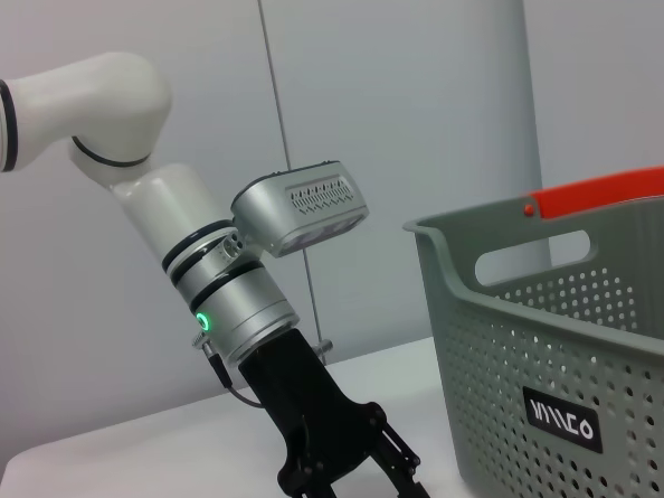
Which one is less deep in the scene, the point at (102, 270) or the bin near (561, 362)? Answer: bin near (561, 362)
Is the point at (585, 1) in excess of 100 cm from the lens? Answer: no
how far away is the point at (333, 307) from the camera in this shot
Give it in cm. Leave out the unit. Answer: 87.8
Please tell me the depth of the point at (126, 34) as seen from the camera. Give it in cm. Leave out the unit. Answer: 77.2
